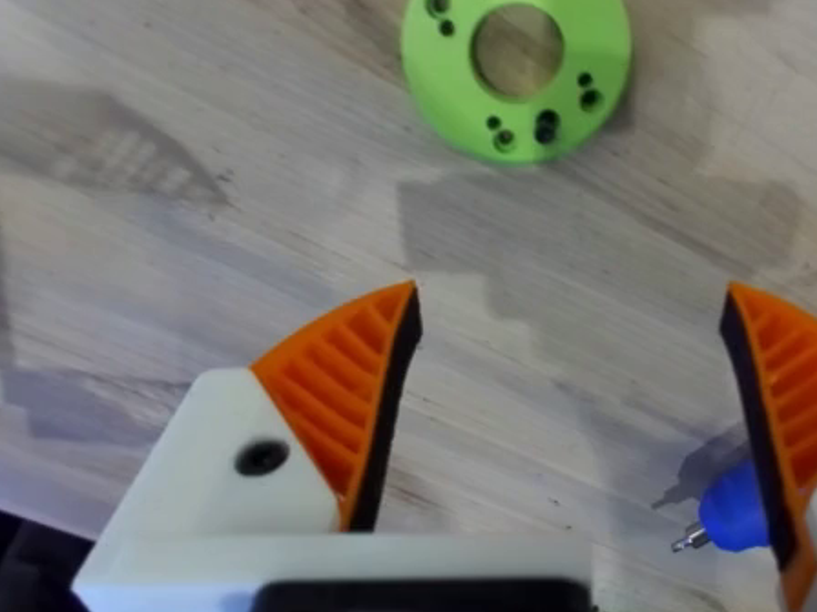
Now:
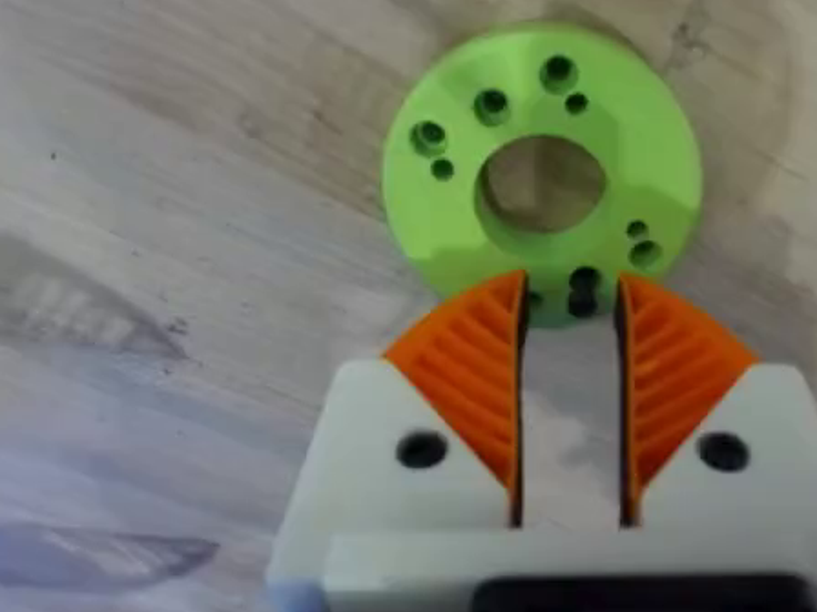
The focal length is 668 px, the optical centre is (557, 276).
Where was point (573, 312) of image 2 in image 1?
[540, 141]
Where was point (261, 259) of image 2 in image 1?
[300, 116]
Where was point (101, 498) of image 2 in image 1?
[139, 342]
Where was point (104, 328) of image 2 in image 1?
[165, 177]
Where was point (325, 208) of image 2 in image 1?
[353, 73]
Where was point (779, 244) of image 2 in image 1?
[690, 110]
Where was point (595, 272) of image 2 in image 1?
[555, 115]
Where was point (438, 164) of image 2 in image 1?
[444, 24]
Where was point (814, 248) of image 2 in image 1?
[715, 113]
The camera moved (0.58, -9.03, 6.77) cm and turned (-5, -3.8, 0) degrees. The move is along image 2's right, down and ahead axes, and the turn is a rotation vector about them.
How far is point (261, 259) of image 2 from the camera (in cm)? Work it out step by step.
In image 1: (300, 116)
Lens distortion: small
Corrected for the turn = (300, 116) rotated by (5, 3.8, 0) degrees = (344, 57)
Shift in y = 57 - 259 = -202 px
Pixels from centre = 57 - 276 = -219 px
Depth = (focal length × move down - pixels from centre × move ahead) / shift = (668 × (-9.03) - (-219) × 6.77) / (-202) = (-6032.04 - (-1482.63)) / (-202) = -4549.41 / (-202) = 22.5 cm
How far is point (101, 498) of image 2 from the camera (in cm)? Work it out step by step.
In image 1: (139, 342)
Lens distortion: small
Corrected for the turn = (139, 342) rotated by (5, 3.8, 0) degrees = (200, 282)
Shift in y = 282 - 498 = -216 px
Pixels from centre = 282 - 276 = 6 px
Depth = (focal length × move down - pixels from centre × move ahead) / shift = (668 × (-9.03) - 6 × 6.77) / (-216) = (-6032.04 - 40.62) / (-216) = -6072.66 / (-216) = 28.1 cm
